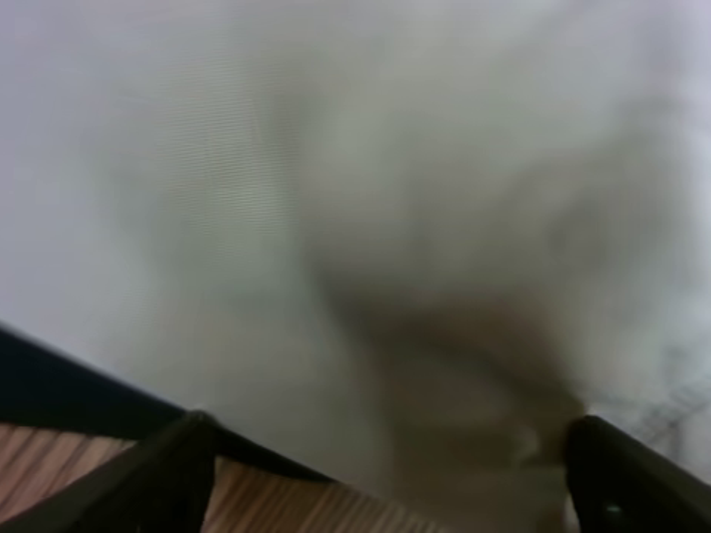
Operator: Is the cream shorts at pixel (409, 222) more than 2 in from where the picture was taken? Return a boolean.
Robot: true
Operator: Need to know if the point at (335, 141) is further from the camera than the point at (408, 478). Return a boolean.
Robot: false
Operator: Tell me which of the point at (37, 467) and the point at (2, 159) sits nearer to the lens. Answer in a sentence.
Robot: The nearer one is the point at (2, 159).
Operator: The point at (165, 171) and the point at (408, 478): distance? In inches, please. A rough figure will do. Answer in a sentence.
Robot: My estimate is 4 in.
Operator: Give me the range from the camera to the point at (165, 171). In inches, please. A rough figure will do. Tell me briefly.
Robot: Close to 4 in.
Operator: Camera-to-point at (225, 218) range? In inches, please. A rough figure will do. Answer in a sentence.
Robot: I'd say 4 in.
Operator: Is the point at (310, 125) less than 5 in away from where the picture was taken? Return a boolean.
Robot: true
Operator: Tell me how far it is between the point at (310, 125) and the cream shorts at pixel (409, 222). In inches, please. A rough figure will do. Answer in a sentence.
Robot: They're about 1 in apart.
